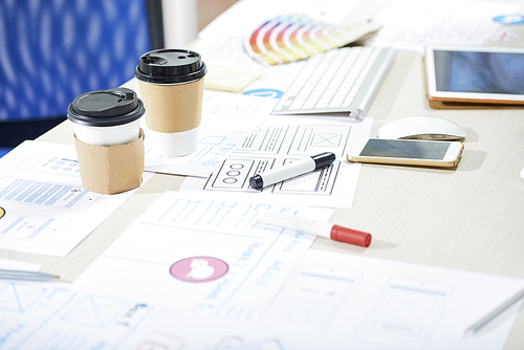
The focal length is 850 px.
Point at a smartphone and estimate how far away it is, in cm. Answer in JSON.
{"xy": [406, 152], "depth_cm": 96.7}
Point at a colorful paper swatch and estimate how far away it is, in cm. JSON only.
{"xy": [297, 39], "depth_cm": 136.8}
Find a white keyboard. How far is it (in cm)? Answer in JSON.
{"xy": [337, 82], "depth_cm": 117.9}
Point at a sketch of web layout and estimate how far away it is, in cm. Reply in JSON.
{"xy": [203, 257], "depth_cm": 81.1}
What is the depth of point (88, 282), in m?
0.78
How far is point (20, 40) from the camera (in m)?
1.32
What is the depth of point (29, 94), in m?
1.37
